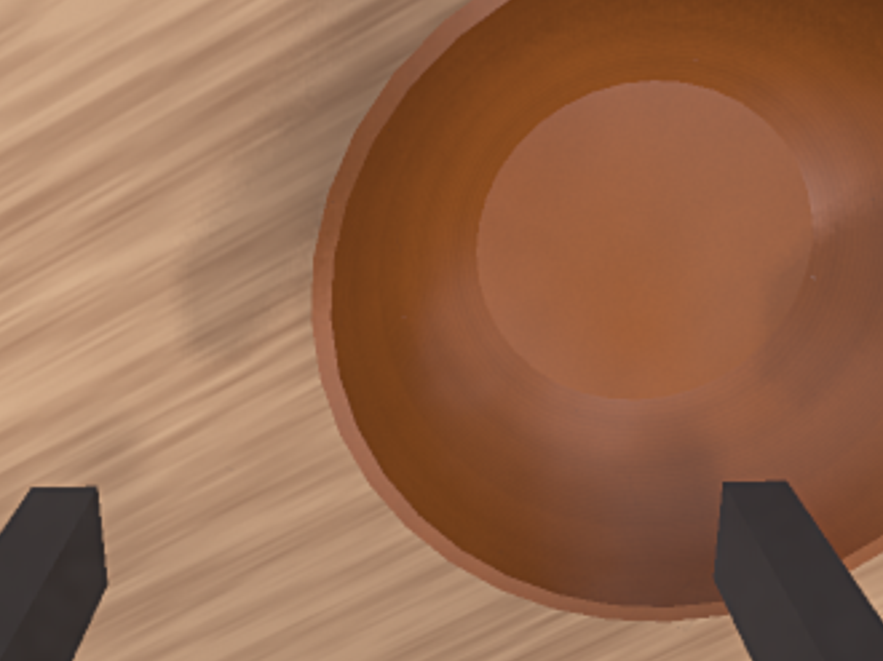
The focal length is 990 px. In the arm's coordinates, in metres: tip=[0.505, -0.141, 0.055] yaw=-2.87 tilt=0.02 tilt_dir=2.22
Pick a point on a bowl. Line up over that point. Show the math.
Bowl: pixel (686, 260)
Going straight down, the gripper lands at: (412, 511)
Error right in the picture ≈ 0.051 m
Error up in the picture ≈ 0.034 m
Picture right, in the arm's axes = (cos(yaw), sin(yaw)) = (cos(-2.87), sin(-2.87)) = (-0.963, -0.268)
Picture up, in the arm's axes = (-sin(yaw), cos(yaw)) = (0.268, -0.963)
Move = error right * picture right + error up * picture up = 0.051 * (-0.963, -0.268) + 0.034 * (0.268, -0.963) = (-0.040, -0.046) m
Goal = tip + move = (0.505, -0.141) + (-0.040, -0.046) = (0.465, -0.187) m
Distance to move = sqrt((-0.040)^2 + (-0.046)^2) = 0.061 m
Already lined up (within 0.02 m)? 0.061 >= 0.02, so no
